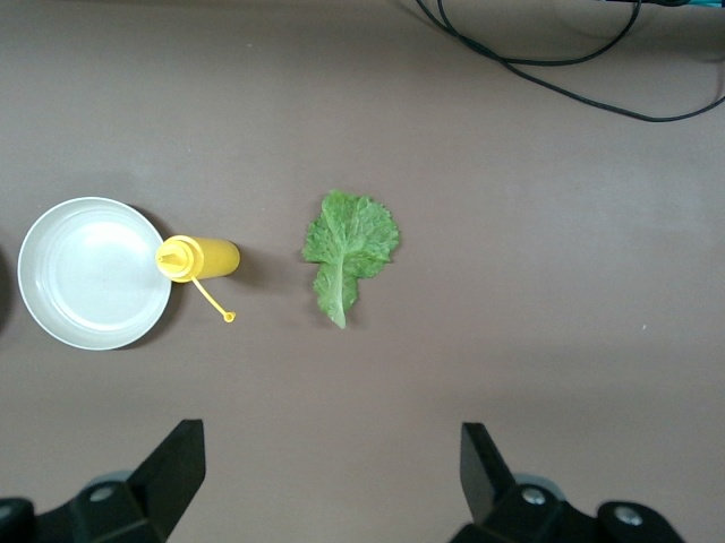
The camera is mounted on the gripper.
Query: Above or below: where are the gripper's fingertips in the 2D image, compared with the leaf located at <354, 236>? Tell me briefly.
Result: The gripper's fingertips appear below the leaf located at <354, 236> in the 2D image.
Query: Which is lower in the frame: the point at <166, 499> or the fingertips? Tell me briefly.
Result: The point at <166, 499> is lower in the frame.
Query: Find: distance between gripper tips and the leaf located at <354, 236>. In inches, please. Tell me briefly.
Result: About 16.3 inches.
